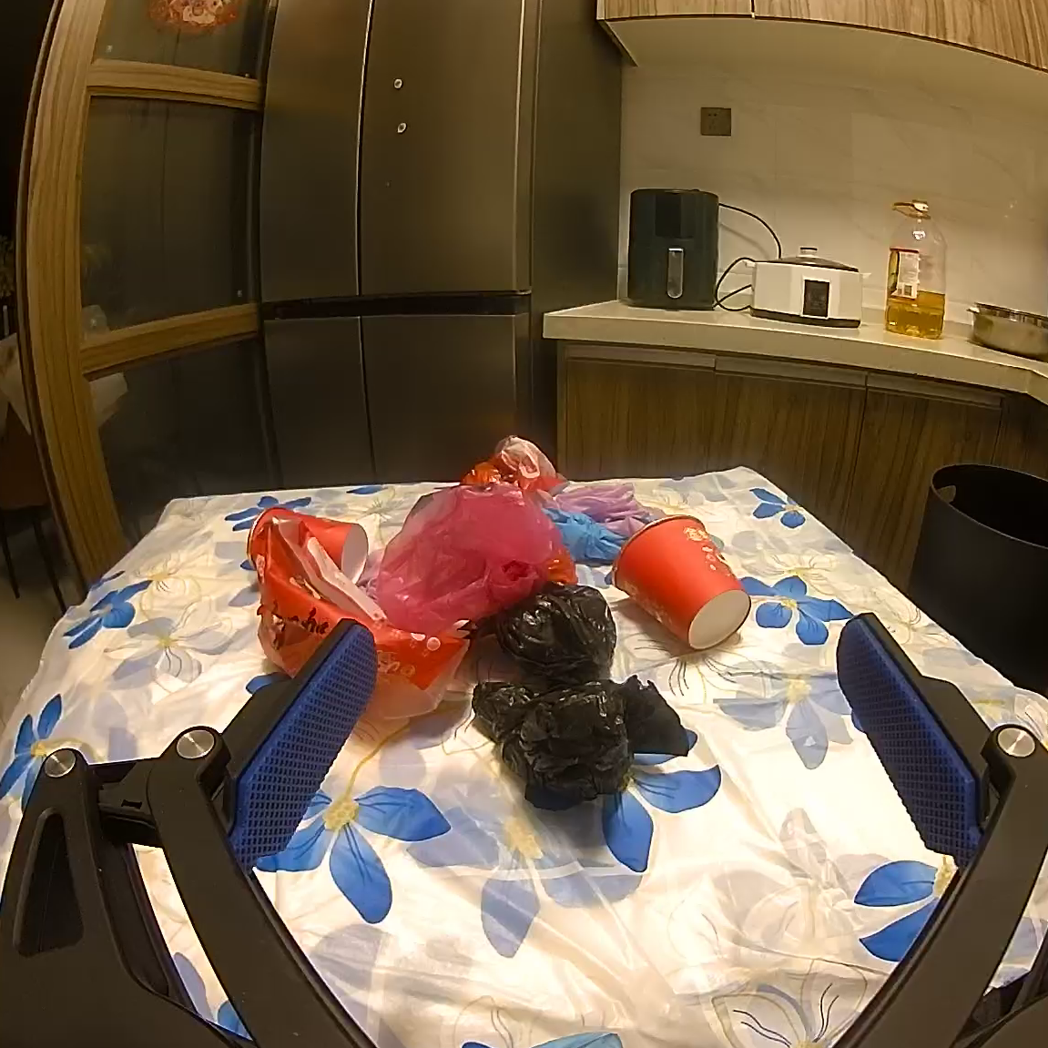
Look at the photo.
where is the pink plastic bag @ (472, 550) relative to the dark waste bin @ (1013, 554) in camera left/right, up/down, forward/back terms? 42.4 cm to the left / 2.5 cm up / 6.0 cm back.
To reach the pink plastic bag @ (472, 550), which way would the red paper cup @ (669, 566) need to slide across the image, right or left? Left.
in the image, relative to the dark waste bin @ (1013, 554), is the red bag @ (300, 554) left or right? Left.
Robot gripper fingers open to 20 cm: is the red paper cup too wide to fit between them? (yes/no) No.
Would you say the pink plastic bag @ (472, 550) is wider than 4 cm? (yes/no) Yes.
